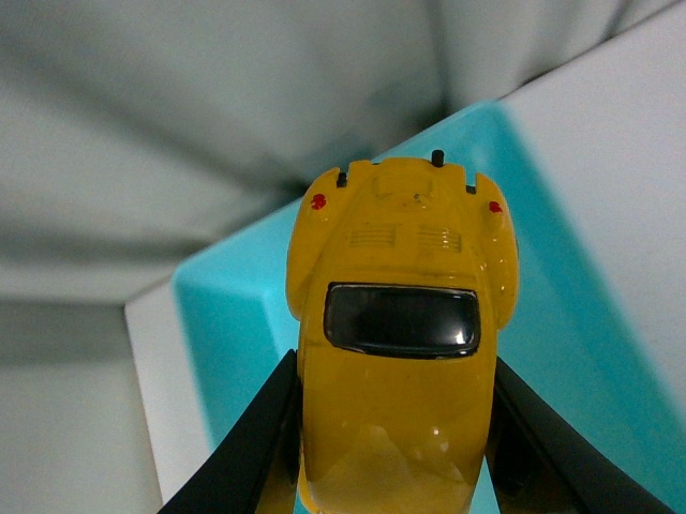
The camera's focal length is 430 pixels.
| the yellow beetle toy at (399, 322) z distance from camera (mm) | 74 |
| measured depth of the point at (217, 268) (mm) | 294 |
